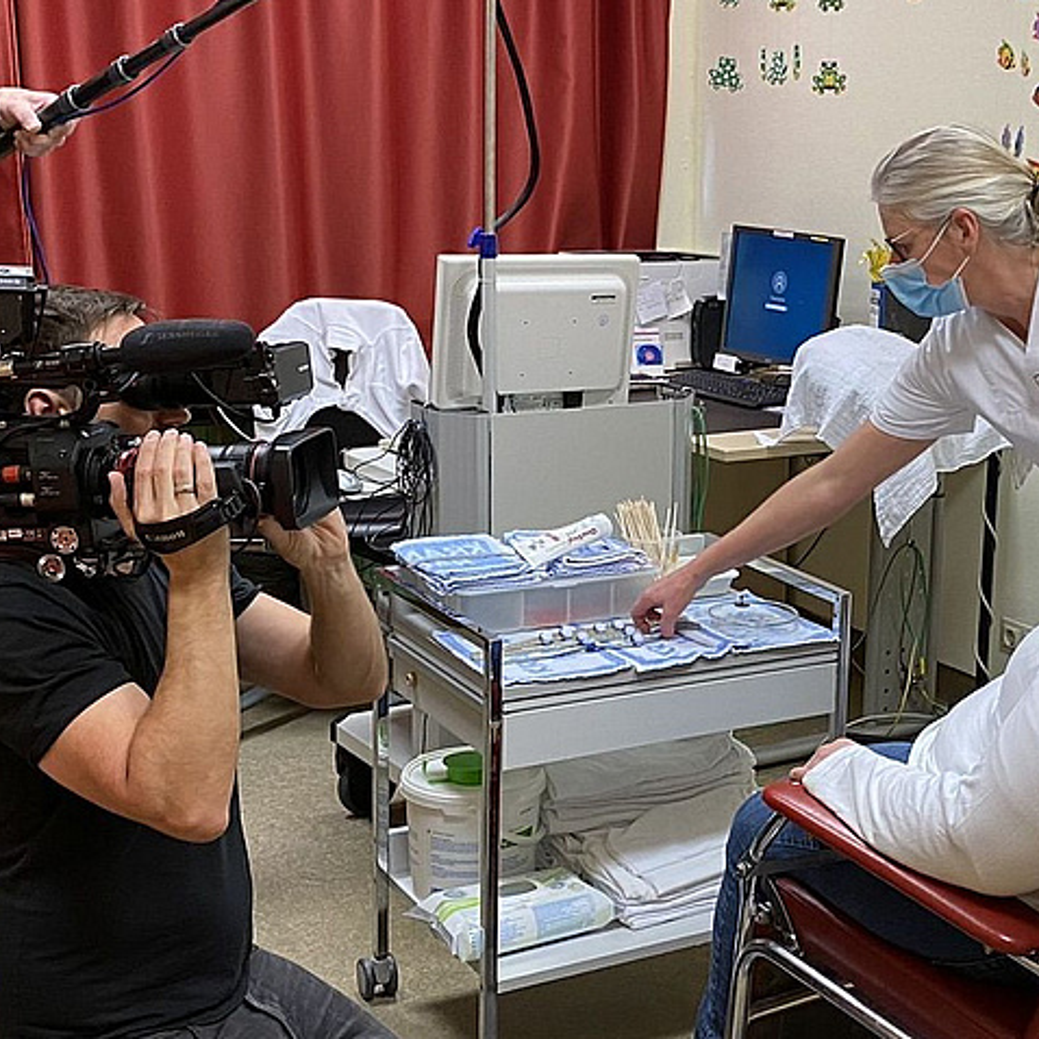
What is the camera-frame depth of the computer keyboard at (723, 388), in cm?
372.5
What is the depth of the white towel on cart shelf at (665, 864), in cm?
233.0
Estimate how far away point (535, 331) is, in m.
2.611
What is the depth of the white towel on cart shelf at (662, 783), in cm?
239.3
